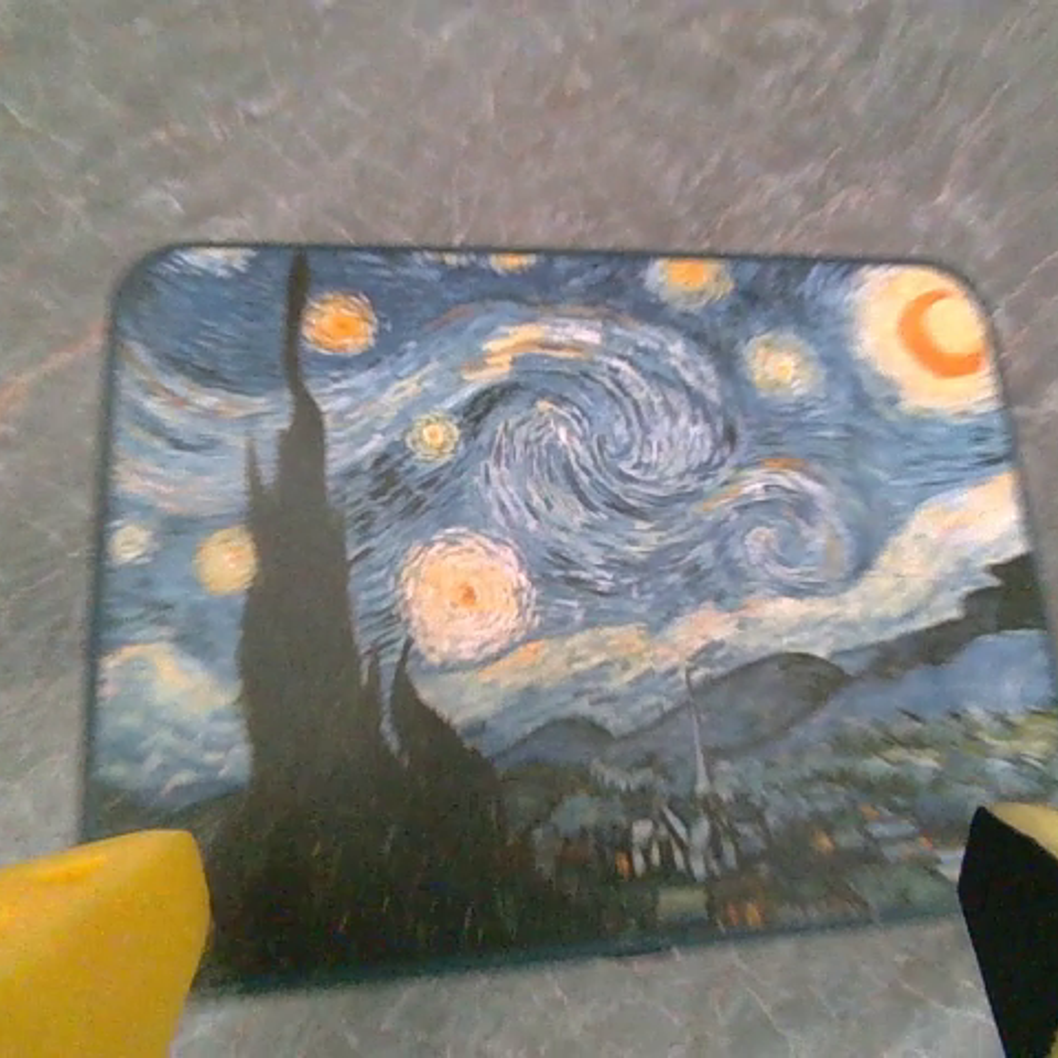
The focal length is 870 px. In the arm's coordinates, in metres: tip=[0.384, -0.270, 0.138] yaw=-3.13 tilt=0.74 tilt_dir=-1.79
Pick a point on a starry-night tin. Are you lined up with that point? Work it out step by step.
Starry-night tin: pixel (563, 605)
Where the gripper would land if lowered straight down: (520, 823)
Gap right in the picture ≈ 0.007 m
Gap up in the picture ≈ 0.036 m
Picture right, in the arm's axes = (cos(yaw), sin(yaw)) = (cos(-3.13), sin(-3.13)) = (-1.000, -0.012)
Picture up, in the arm's axes = (-sin(yaw), cos(yaw)) = (0.012, -1.000)
Move = gap right × picture right + gap up × picture up = 0.007 × (-1.000, -0.012) + 0.036 × (0.012, -1.000) = (-0.007, -0.036) m
Goal = tip + move = (0.384, -0.270) + (-0.007, -0.036) = (0.377, -0.306) m
Length of the move = √((-0.007)² + (-0.036)²) = 0.037 m
Lined up (within 0.02 m)? 0.037 ≥ 0.02, so no
